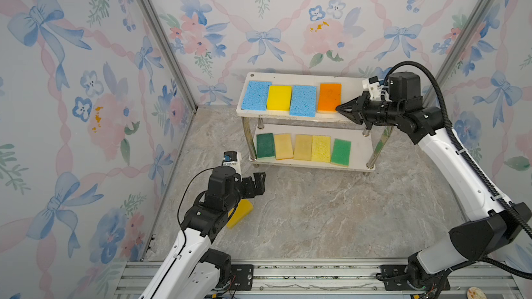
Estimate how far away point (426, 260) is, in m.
0.632
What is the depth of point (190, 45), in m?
0.999
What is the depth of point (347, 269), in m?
0.780
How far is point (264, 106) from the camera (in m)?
0.728
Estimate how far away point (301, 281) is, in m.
0.755
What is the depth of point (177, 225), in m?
0.856
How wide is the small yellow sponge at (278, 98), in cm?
7.4
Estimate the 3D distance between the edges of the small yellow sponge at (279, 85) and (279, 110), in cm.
9.2
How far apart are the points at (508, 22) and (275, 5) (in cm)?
78.7
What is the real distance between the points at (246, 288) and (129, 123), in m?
0.641
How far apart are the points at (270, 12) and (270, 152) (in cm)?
53.5
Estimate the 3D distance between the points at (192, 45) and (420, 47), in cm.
95.8
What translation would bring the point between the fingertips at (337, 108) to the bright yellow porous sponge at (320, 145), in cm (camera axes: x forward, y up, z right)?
26.5, -12.6, -1.9
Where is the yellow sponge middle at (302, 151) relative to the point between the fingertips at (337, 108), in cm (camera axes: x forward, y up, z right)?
24.7, -14.8, -9.5
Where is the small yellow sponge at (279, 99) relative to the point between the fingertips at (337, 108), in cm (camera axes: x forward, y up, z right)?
2.8, 3.3, -17.5
